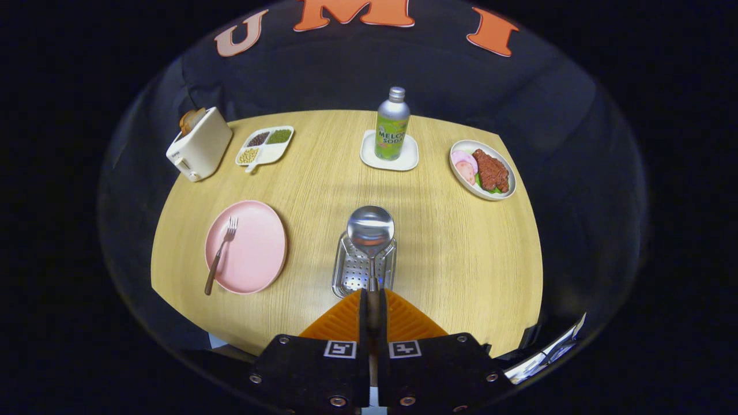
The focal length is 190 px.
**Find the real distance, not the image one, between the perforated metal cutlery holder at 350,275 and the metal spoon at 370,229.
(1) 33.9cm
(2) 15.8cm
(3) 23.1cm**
2

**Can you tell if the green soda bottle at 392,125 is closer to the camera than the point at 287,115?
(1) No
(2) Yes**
2

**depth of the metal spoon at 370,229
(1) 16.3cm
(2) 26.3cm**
1

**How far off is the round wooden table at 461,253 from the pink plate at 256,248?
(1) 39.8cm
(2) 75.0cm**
1

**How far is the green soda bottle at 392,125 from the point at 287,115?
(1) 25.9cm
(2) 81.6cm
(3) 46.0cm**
3

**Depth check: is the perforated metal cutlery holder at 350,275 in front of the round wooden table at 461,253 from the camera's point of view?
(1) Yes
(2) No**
1

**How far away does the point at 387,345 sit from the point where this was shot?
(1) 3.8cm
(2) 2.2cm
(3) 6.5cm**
3

